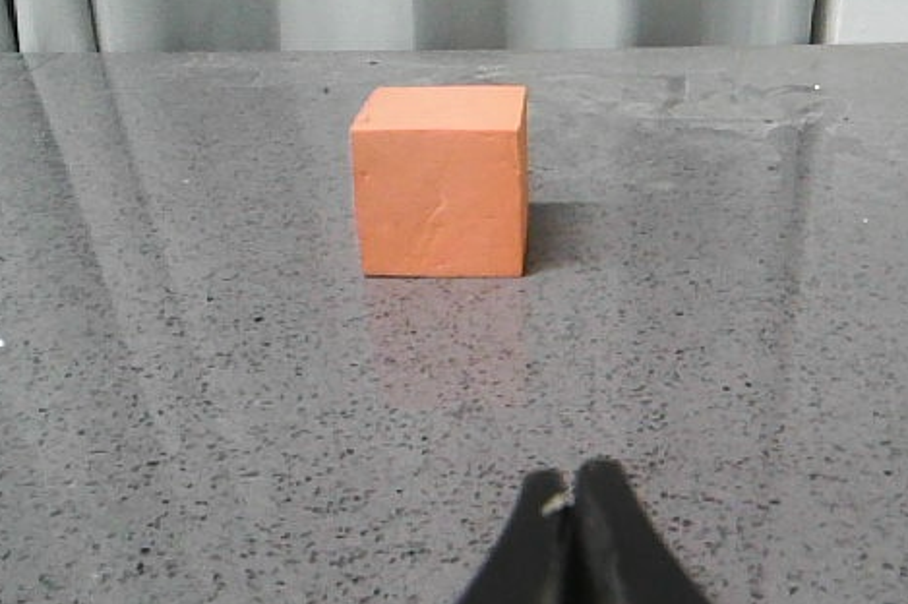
(1) How far is the orange cube from my fingertips?
[a] 2.2 in
[b] 1.1 in
[c] 9.7 in
[d] 4.6 in
Solution: [c]
